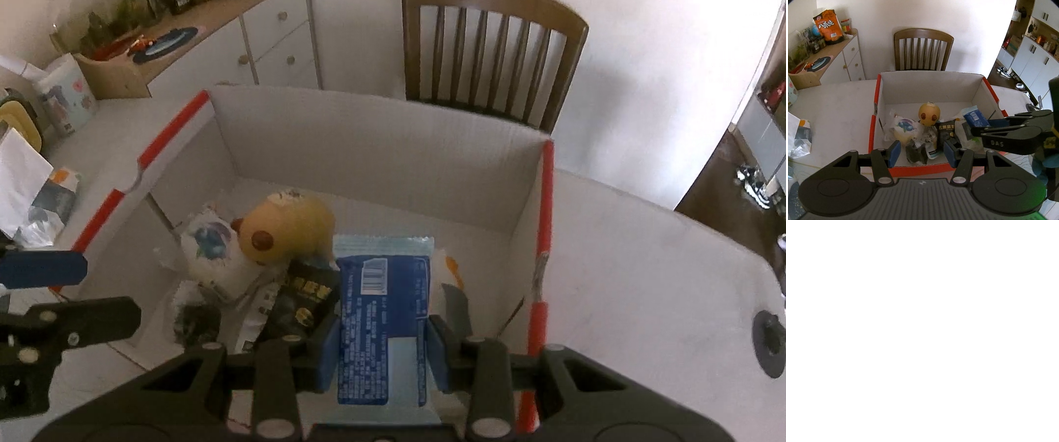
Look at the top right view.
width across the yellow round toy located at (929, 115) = 5 cm.
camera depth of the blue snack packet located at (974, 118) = 23 cm.
